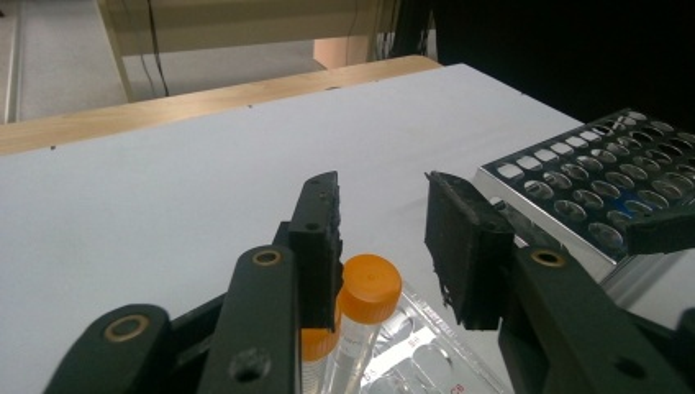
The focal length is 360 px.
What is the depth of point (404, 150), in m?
0.393
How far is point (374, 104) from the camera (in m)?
0.470
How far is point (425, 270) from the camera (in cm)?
27.1
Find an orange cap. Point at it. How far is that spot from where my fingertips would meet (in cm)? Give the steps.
Where the fingertips would meet: pixel (379, 217), depth: about 11.2 cm
Orange cap: pixel (369, 291), depth: about 10.4 cm
Forward = object depth - fingertip depth = 10.4 - 11.2 = -0.8 cm
Right of the fingertips: about -0.4 cm
Down from the fingertips: about 2.1 cm
Total distance = sqrt(forward^2 + right^2 + down^2) = sqrt((-0.8)^2 + (-0.4)^2 + 2.1^2) = 2.3 cm
